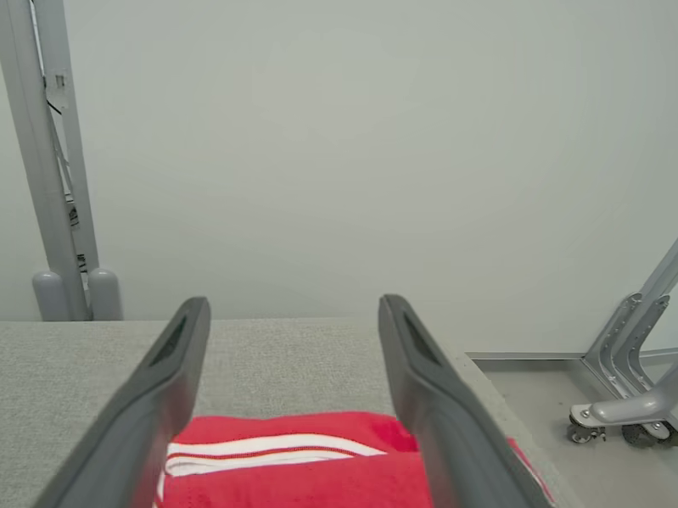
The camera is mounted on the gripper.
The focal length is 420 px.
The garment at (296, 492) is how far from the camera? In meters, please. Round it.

0.21 meters

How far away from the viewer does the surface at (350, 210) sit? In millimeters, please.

601 millimeters

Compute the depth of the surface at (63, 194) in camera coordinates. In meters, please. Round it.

0.49 meters

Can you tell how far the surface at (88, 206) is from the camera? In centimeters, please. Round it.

51 centimeters

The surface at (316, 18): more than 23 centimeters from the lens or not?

yes

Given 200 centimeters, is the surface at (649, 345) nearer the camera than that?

yes

